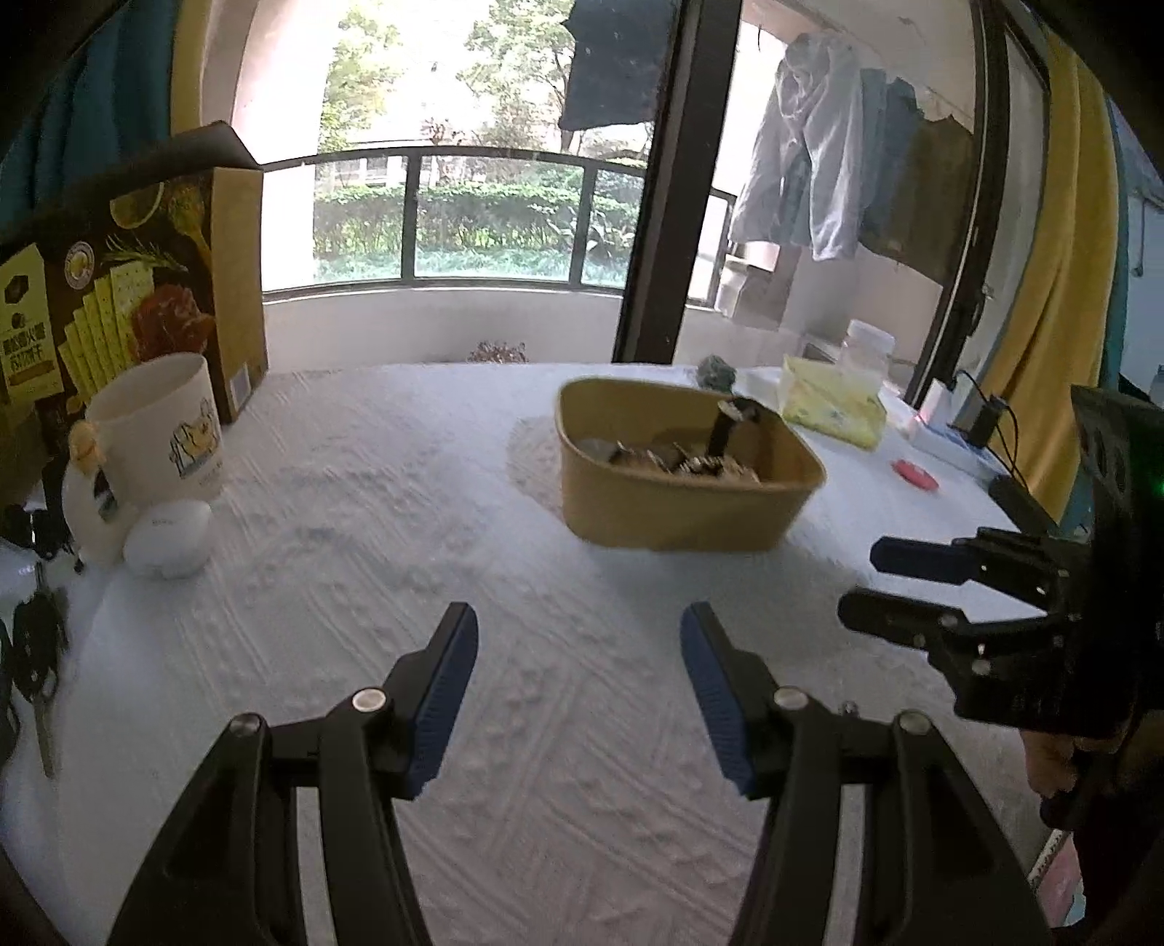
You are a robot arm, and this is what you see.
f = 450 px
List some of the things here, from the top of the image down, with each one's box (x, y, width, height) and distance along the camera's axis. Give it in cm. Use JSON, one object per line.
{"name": "clear plastic jar", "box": [838, 320, 58, 75], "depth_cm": 43.9}
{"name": "yellow tissue pack", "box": [777, 357, 110, 94], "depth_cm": 40.8}
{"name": "tan plastic basket", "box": [557, 378, 269, 174], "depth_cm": 23.0}
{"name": "red plastic object", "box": [892, 459, 47, 33], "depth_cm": 37.0}

